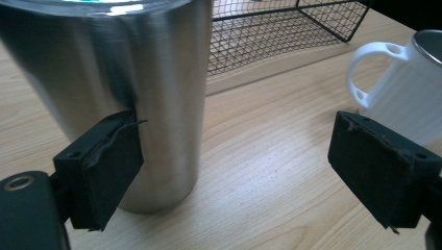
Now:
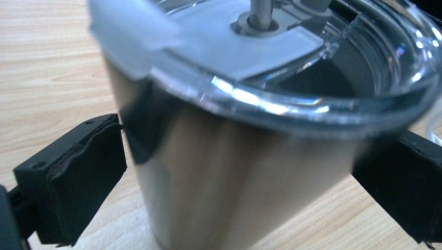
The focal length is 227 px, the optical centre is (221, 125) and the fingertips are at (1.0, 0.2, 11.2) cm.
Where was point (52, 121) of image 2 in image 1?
[11, 112]
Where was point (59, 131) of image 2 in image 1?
[18, 120]
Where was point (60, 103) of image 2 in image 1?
[20, 96]
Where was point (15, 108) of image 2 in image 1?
out of view
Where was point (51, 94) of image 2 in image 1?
[10, 89]
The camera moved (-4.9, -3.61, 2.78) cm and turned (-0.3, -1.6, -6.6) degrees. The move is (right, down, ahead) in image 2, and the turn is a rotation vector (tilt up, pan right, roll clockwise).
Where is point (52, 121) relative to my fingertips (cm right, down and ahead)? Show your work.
In image 1: (11, 112)
Lens distortion: small
Without the rotation = (11, 112) rotated by (0.3, 1.6, 6.6) degrees = (25, 88)
Disparity in y = 88 − 121 = -33 px
Pixels from centre = 88 − 125 = -37 px
Depth = (focal length × move down − pixels from centre × move ahead) / disparity = (227 × (-3.61) − (-37) × 2.78) / (-33) = (-819.47 − (-102.86)) / (-33) = -716.61 / (-33) = 21.7 cm
Right of the camera = (x − centre x) × depth / focal length = (52 − 221) × 21.7 / 227 = -16.2 cm
Down from the camera = (y − centre y) × depth / focal length = (121 − 125) × 21.7 / 227 = -0.4 cm
Offset = (right, down, depth) − fingertips = (-16.2, -0.4, 21.7) − (1.0, 0.2, 11.2) = (-17.2, -0.6, 10.5) cm
Would the fingertips close on that exact spot? no
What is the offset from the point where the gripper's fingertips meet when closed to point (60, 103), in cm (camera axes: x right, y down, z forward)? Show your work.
In image 1: (20, 96)
Lens distortion: small
Without the rotation = (20, 96) rotated by (0.3, 1.6, 6.6) degrees = (35, 73)
Disparity in y = 73 − 103 = -30 px
Pixels from centre = 73 − 125 = -52 px
Depth = (focal length × move down − pixels from centre × move ahead) / disparity = (227 × (-3.61) − (-52) × 2.78) / (-30) = (-819.47 − (-144.56)) / (-30) = -674.91 / (-30) = 22.5 cm
Right of the camera = (x − centre x) × depth / focal length = (60 − 221) × 22.5 / 227 = -16.0 cm
Down from the camera = (y − centre y) × depth / focal length = (103 − 125) × 22.5 / 227 = -2.2 cm
Offset = (right, down, depth) − fingertips = (-16.0, -2.2, 22.5) − (1.0, 0.2, 11.2) = (-17.0, -2.4, 11.3) cm
Would the fingertips close on that exact spot? no
